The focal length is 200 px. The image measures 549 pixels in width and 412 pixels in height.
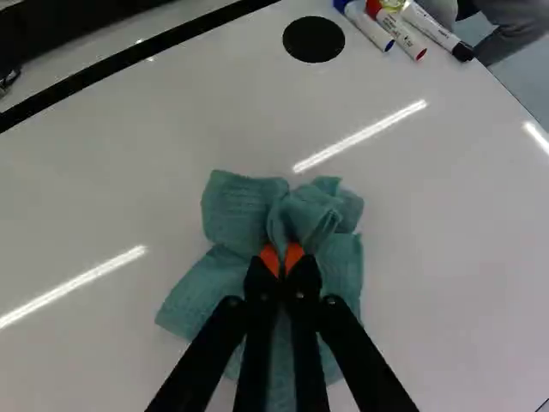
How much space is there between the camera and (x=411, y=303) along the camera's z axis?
0.207m

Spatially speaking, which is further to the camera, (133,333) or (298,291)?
(133,333)

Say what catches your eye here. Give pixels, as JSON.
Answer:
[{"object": "towel", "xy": [232, 215]}, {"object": "round black cable cover", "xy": [314, 39]}]

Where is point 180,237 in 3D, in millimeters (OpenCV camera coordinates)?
(-112, 26, 225)

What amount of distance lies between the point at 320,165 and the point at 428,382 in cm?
24.4

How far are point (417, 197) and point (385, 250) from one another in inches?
2.90

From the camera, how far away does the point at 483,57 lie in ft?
2.940

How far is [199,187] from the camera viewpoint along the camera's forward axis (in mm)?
240

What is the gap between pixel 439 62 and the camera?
28.4 centimetres

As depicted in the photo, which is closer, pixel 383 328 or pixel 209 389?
pixel 209 389

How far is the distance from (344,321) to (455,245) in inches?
7.57

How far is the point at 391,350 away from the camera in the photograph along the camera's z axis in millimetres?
198

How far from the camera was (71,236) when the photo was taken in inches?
8.90

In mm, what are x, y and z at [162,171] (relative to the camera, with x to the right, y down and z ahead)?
(-144, -51, 245)

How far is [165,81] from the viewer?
0.913 ft

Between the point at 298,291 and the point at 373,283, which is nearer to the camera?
the point at 298,291

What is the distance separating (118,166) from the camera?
0.247m

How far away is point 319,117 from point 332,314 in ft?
0.771
